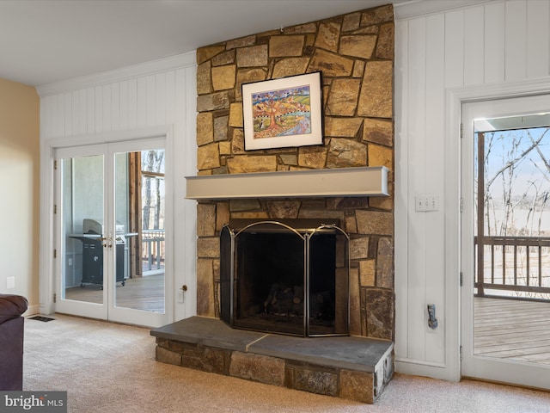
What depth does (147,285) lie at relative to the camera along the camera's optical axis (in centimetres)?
402

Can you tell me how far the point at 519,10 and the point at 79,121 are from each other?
4.09m

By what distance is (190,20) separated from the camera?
10.2 feet

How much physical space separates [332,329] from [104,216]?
2.65 metres

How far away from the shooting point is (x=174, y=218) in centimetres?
382

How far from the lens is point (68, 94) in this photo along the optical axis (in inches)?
179

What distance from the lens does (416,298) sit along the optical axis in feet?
9.42

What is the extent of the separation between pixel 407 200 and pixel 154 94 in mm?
2540

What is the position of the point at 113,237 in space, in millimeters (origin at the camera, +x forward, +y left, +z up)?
(4219, 1643, -309)

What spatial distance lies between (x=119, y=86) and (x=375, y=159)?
276 centimetres

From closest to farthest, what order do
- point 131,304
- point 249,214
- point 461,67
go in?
point 461,67 < point 249,214 < point 131,304

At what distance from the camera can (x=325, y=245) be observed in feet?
9.93

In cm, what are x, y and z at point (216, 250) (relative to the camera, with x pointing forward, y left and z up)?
(350, 50, -37)

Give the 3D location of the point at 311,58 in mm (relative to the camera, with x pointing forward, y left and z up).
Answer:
(3113, -273, 1110)

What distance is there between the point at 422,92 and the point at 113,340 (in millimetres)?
3172

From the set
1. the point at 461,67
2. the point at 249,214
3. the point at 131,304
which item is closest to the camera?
the point at 461,67

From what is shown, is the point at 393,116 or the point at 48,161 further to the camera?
the point at 48,161

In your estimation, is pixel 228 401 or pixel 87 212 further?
pixel 87 212

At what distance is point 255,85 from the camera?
10.8 feet

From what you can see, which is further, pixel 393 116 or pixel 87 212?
pixel 87 212

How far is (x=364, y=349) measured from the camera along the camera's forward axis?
2629 mm

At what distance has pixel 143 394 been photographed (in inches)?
98.3

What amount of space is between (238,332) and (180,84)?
2.24 metres
